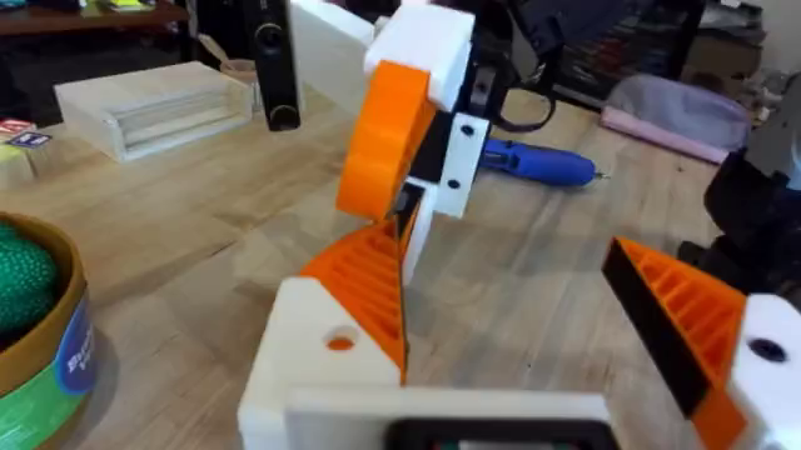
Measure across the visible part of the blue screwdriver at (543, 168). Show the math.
Physical size ~ 4.5 cm
Edges: (541, 181), (547, 148)
Size in pixels = sqrt((547 - 541)**2 + (181 - 148)**2) = 34 px
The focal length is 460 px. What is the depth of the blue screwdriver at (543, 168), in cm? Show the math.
Depth = focal length * physical size / size in pixels = 460 * 4.5 / 34 = 60.9 cm
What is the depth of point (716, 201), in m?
0.413
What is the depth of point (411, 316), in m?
0.392
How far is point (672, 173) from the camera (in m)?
0.721
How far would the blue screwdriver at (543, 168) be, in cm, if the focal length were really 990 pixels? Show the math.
Depth = focal length * physical size / size in pixels = 990 * 4.5 / 34 = 131.0 cm
